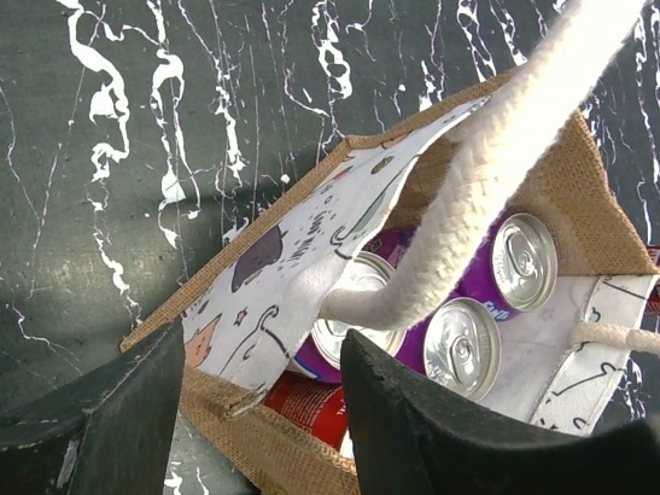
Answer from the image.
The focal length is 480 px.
Query: On which side, left or right, of the fingers is the canvas bag @ x=304, y=479?
Result: right
Query: whats the distance gripper tips -> the red can @ x=310, y=403
Result: 3.3 inches
Query: Which way must you shift to be aligned with the purple can @ x=510, y=274: left or right?
Result: right
